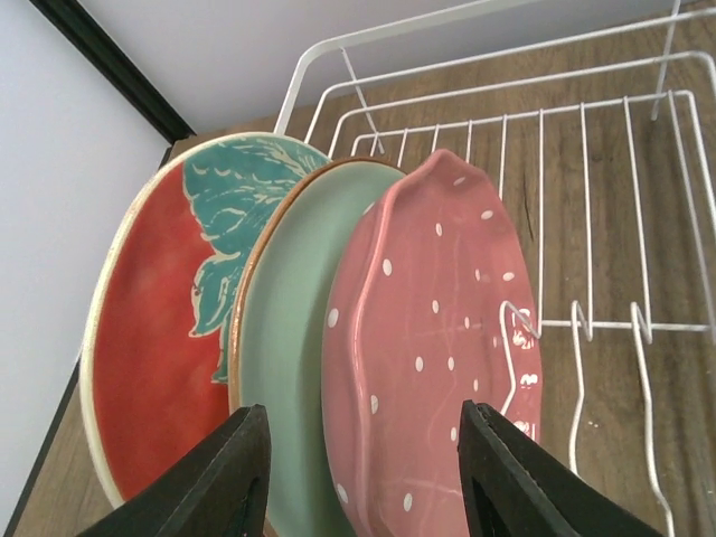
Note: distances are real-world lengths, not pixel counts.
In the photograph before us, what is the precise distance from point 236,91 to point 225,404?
52.7cm

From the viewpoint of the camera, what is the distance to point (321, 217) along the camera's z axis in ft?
0.578

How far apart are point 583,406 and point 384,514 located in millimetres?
187

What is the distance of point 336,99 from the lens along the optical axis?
0.520 m

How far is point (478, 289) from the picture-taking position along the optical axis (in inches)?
8.96

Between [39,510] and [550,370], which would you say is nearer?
[550,370]

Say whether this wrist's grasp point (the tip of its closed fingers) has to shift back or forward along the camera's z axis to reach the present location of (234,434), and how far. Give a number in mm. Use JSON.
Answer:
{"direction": "back", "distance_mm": 19}

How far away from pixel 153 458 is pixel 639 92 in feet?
1.416

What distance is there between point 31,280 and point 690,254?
23.20 inches

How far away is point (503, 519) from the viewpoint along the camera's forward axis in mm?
69

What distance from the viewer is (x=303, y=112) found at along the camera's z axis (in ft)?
1.748

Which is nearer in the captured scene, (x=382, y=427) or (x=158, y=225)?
(x=382, y=427)

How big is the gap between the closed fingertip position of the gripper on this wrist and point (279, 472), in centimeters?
5.5

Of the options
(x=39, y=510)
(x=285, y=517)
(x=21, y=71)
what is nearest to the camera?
(x=285, y=517)

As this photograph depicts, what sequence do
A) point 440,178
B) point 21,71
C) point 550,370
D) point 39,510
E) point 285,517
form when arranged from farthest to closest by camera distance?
point 21,71 → point 39,510 → point 550,370 → point 440,178 → point 285,517

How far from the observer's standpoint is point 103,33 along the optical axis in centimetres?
54.2

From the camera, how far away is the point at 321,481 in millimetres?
145

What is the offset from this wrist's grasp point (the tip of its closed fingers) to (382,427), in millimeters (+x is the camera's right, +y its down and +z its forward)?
(5, 14, 41)

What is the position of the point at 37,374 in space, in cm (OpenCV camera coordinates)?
(-33.7, 10.5, 44.8)

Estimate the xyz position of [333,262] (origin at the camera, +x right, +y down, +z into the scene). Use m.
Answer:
(-0.011, -0.004, 0.174)

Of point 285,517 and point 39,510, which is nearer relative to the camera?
point 285,517

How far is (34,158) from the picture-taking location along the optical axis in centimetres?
47.1

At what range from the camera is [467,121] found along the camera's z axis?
1.376ft

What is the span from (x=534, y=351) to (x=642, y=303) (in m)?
0.082

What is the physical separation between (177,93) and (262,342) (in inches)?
23.51

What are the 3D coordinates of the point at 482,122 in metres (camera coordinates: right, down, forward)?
(0.114, -0.142, 0.413)

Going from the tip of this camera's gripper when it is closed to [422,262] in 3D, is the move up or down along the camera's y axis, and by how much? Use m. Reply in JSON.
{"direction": "up", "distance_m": 0.039}
